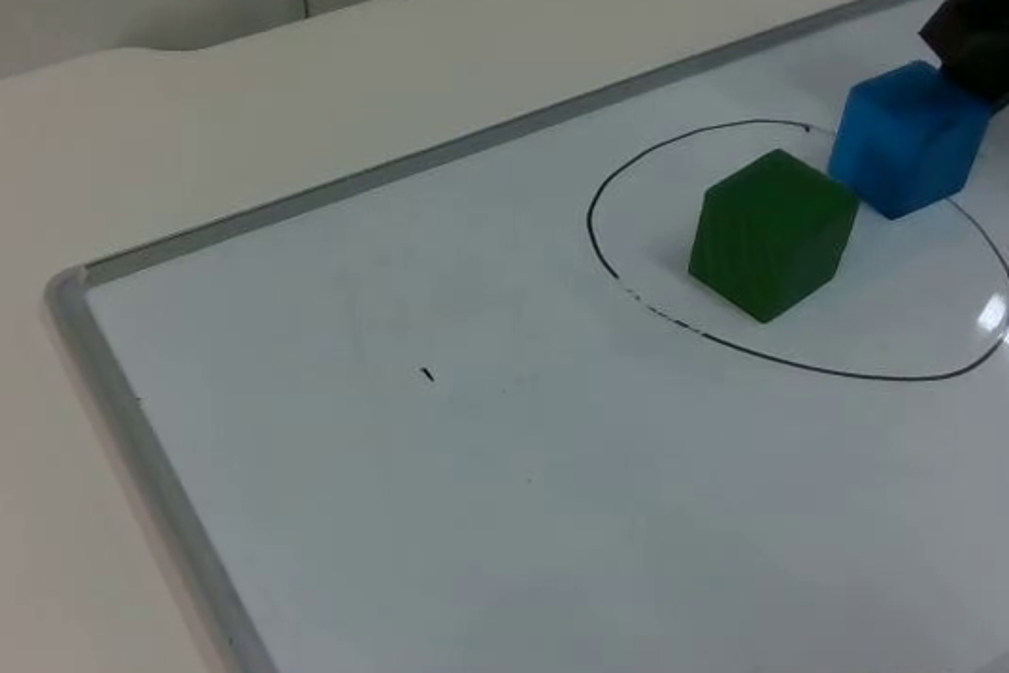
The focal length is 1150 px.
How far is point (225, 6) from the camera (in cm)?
75.4
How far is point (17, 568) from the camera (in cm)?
46.1
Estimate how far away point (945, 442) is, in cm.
49.6
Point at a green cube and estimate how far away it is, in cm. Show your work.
Location: (770, 238)
Opposite edges: (726, 298), (813, 168)
Size in pixels = √((813 - 726)² + (298 - 168)²) = 156 px
Physical size ≈ 6.9 cm
Depth = focal length × physical size / size in pixels = 1150 × 6.9 / 156 = 50.9 cm
